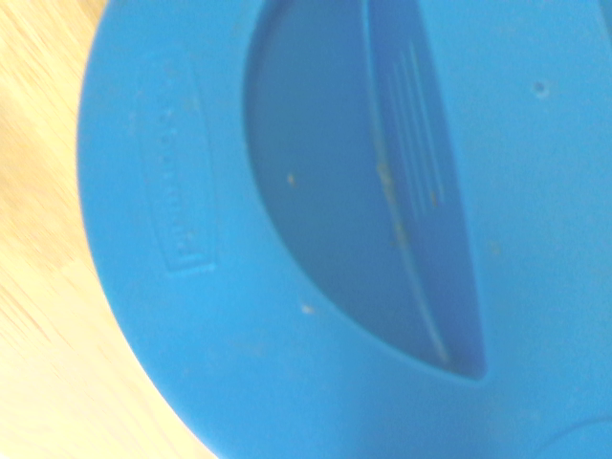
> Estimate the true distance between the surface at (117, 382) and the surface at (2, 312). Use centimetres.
8.6 cm.
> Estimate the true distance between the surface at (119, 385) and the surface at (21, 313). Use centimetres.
8.0 cm.
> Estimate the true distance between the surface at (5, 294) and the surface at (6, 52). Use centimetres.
13.5 cm.
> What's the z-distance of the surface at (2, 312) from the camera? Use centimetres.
33.7 cm.
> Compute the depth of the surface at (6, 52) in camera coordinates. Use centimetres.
28.5 cm.
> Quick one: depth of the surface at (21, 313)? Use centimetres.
34.1 cm.
